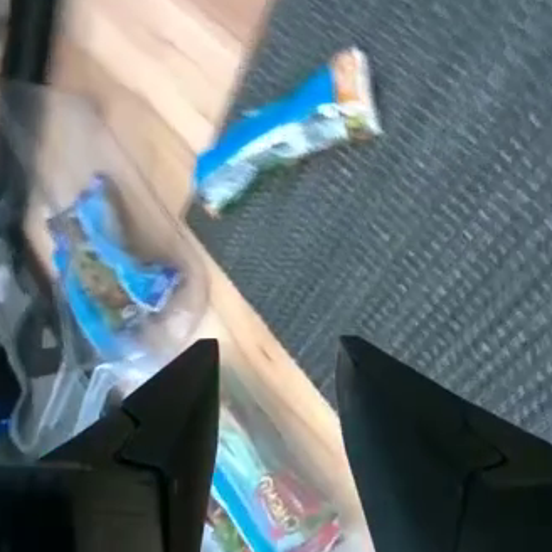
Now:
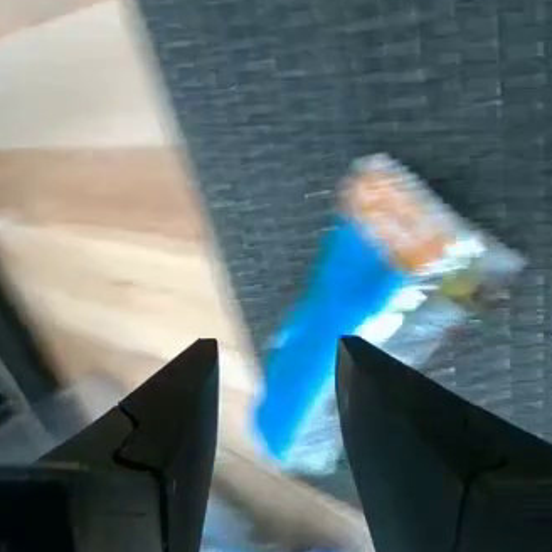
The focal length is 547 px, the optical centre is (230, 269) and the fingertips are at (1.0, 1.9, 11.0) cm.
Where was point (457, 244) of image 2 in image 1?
[362, 101]
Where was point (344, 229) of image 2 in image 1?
[323, 73]
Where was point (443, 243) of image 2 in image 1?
[360, 102]
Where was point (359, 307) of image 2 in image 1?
[310, 113]
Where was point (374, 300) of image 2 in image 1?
[317, 106]
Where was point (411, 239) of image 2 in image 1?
[349, 92]
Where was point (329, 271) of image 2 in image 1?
[303, 88]
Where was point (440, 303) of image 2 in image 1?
[341, 128]
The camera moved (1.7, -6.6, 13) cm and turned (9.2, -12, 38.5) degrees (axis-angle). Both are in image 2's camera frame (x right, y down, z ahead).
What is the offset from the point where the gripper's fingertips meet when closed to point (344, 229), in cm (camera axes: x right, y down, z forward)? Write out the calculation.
Same point in image 1: (323, 73)
Lens distortion: small
Corrected for the turn = (323, 73) rotated by (-9.2, 12, -38.5) degrees = (315, 106)
Parallax in y = 106 - 229 = -123 px
Pixels from centre = 106 - 269 = -163 px
Depth = (focal length · move down - pixels from centre · move ahead) / parallax = (547 · (-6.6) - (-163) · 13) / (-123) = (-3610.2 - (-2119)) / (-123) = -1491.2 / (-123) = 12.1 cm
Right of the camera = (x - centre x) · depth / focal length = (344 - 230) · 12.1 / 547 = 2.5 cm
Down from the camera = (y - centre y) · depth / focal length = (229 - 269) · 12.1 / 547 = -0.9 cm
Offset = (right, down, depth) - fingertips = (2.5, -0.9, 12.1) - (1.0, 1.9, 11.0) = (1.5, -2.8, 1.1) cm
Would the fingertips close on that exact spot? no
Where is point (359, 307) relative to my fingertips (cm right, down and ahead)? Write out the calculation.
Same point in image 1: (310, 113)
Lens distortion: small
Corrected for the turn = (310, 113) rotated by (-9.2, 12, -38.5) degrees = (330, 143)
Parallax in y = 143 - 307 = -164 px
Pixels from centre = 143 - 269 = -126 px
Depth = (focal length · move down - pixels from centre · move ahead) / parallax = (547 · (-6.6) - (-126) · 13) / (-164) = (-3610.2 - (-1638)) / (-164) = -1972.2 / (-164) = 12.0 cm
Right of the camera = (x - centre x) · depth / focal length = (359 - 230) · 12.0 / 547 = 2.8 cm
Down from the camera = (y - centre y) · depth / focal length = (307 - 269) · 12.0 / 547 = 0.8 cm
Offset = (right, down, depth) - fingertips = (2.8, 0.8, 12.0) - (1.0, 1.9, 11.0) = (1.8, -1.1, 1.0) cm
Would the fingertips close on that exact spot? maybe
